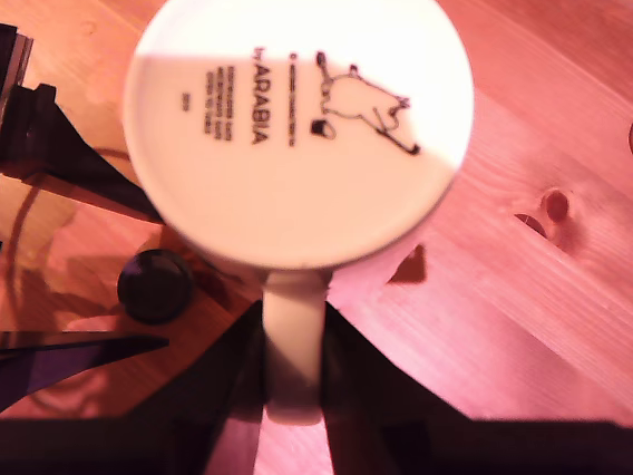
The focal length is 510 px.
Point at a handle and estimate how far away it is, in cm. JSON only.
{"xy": [294, 294], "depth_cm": 10.7}
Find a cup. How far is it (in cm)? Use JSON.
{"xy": [296, 110], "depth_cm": 9.4}
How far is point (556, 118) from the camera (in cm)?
28.8
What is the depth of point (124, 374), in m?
0.28
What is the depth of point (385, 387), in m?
0.09
